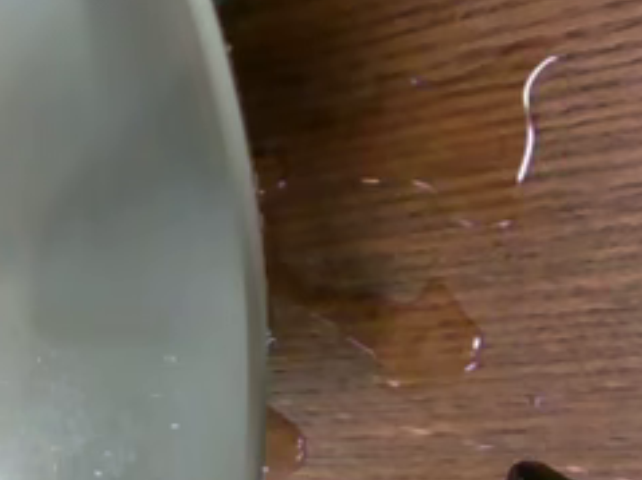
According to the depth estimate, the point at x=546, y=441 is 12.7 cm from the camera.
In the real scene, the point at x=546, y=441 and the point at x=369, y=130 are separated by 4.9 cm, point to point.
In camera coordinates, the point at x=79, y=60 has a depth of 10.0 cm.
